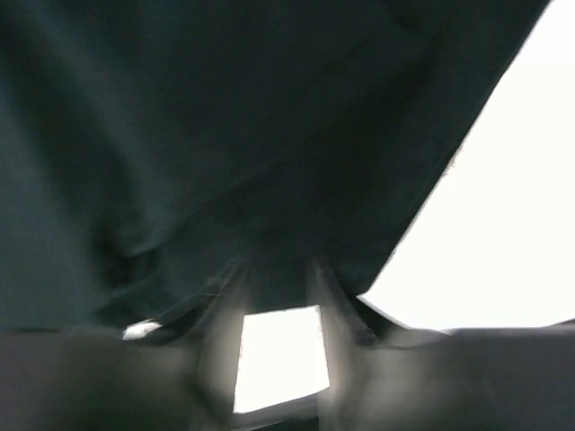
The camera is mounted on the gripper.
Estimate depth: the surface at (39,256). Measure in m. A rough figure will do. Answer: 0.23 m
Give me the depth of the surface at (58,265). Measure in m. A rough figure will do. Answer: 0.22 m
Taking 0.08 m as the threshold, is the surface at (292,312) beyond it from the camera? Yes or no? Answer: Yes
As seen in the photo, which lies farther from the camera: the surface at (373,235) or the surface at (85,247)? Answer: The surface at (85,247)
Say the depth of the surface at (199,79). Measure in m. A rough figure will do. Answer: 0.13 m
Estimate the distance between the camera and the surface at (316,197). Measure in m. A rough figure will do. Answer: 0.15 m
